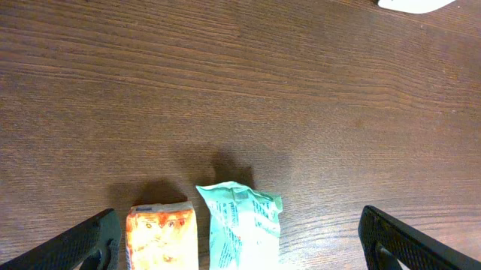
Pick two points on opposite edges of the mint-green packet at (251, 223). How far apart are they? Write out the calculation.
Physical size ≈ 5.9 cm
Edges: (210, 227), (279, 222)
Size in pixels = √((279 − 210)² + (227 − 222)²) = 69 px
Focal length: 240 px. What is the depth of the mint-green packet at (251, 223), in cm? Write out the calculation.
Distance from the camera = focal length × physical size ÷ size in pixels = 240 × 5.9 ÷ 69 = 20.5 cm
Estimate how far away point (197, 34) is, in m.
0.21
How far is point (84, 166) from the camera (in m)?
0.19
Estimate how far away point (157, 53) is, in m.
0.20
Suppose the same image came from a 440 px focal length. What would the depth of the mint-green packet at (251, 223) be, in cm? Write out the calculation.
Distance from the camera = focal length × physical size ÷ size in pixels = 440 × 5.9 ÷ 69 = 37.6 cm
